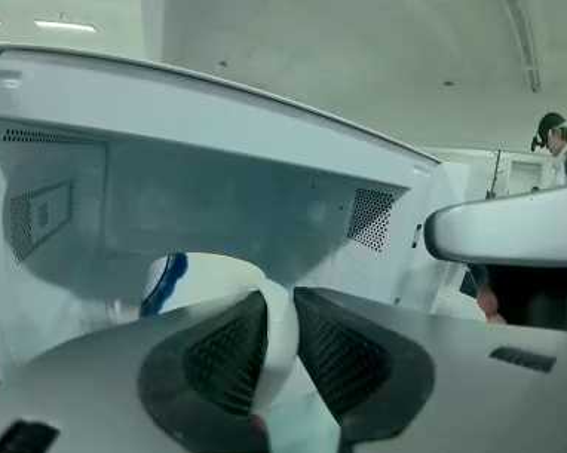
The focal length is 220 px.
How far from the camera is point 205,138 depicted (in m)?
0.092

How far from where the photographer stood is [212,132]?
0.093 metres

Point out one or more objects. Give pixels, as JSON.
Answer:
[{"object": "open microwave", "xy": [168, 199]}, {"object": "white cup", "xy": [210, 275]}]

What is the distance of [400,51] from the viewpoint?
2820 millimetres

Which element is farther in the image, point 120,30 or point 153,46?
point 120,30

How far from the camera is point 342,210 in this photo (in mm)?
247

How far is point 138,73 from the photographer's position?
6.8 centimetres

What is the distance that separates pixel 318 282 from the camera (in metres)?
0.280

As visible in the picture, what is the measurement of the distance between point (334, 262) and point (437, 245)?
0.168m

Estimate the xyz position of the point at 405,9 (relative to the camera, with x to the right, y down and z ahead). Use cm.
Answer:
(173.0, -280.5, 193.1)

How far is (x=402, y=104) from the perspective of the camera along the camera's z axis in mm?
4318

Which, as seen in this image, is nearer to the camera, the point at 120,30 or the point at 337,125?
the point at 337,125

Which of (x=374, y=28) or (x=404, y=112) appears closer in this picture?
(x=374, y=28)

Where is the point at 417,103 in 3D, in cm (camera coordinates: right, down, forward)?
(304.2, -260.5, 407.1)

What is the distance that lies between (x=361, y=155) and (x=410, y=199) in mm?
78

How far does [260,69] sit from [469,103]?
4.653 meters

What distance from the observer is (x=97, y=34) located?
2.494 m

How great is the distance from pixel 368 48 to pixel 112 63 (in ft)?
14.478
